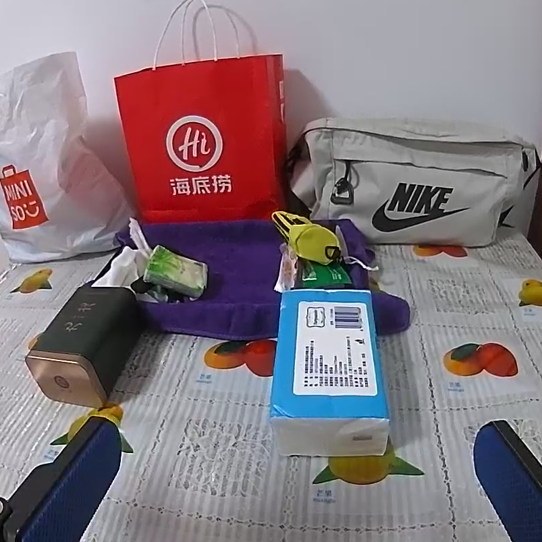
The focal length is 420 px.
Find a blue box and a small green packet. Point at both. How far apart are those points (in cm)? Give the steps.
Blue box: pixel (329, 398), depth ~ 30.3 cm
Small green packet: pixel (171, 271), depth ~ 47.7 cm
Difference across the image ~ 20.3 cm
Depth difference = 47.7 - 30.3 = 17.4 cm
Distance = sqrt(difference across the image**2 + depth difference**2) = sqrt(20.3**2 + 17.4**2) = 26.7 cm
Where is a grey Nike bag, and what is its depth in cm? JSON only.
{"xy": [430, 182], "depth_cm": 54.9}
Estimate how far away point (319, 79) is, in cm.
60.6
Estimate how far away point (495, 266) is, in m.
0.55
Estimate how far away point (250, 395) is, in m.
0.39
